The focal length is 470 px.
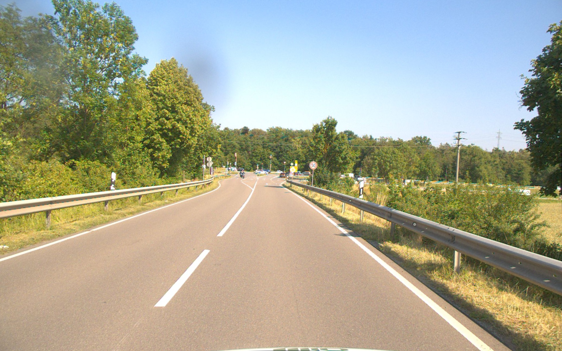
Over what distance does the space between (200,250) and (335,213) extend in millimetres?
9387

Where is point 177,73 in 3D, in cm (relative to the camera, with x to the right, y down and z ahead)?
(-867, -758, 3799)

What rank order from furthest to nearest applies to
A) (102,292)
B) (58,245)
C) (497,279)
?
1. (58,245)
2. (497,279)
3. (102,292)

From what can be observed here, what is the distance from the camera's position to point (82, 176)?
21748mm

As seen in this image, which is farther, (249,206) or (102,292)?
(249,206)

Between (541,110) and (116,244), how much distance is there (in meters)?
9.70

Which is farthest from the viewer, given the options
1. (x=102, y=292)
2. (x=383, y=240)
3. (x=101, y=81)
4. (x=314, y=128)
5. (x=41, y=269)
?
(x=314, y=128)

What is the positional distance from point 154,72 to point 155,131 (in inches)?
200

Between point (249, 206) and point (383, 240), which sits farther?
point (249, 206)

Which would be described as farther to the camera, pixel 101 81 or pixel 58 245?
pixel 101 81

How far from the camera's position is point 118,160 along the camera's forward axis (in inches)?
1031

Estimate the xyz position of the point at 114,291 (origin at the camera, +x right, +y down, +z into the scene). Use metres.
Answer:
(-2.18, 1.45, 6.03)

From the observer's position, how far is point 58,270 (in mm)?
7222

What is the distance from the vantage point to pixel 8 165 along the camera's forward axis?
1292 cm

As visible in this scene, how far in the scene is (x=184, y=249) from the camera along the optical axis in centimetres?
927

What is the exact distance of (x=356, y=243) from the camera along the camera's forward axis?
10428mm

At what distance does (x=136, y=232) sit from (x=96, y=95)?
1200cm

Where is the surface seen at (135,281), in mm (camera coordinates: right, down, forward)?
(-2080, 1438, 6567)

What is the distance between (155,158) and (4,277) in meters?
28.9

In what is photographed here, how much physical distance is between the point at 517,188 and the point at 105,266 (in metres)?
17.1

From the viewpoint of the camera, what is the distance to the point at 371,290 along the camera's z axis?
250 inches

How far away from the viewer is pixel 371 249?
962cm

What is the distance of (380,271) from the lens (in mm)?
7574
